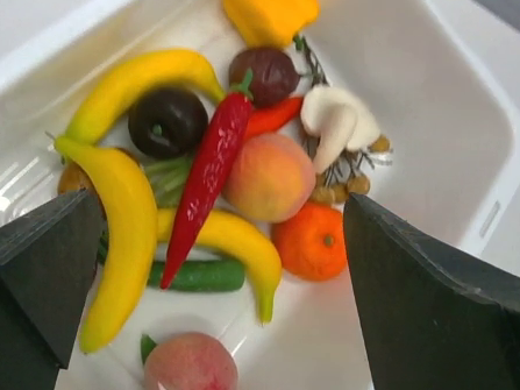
In the left-right direction, how far is the banana at [120, 182] from the fingers? Answer in cm. Answer in JSON. Positive means left. Answer: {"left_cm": 7.6}
After a 10 cm push forward along its pointing axis, is the end effector still shy of the red chili at [222, 139]? Answer in JSON. Answer: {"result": true}
Tell me the along-axis distance from the gripper's tips to the banana at [120, 182]. Answer in cm. Answer in JSON. Answer: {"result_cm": 11.9}
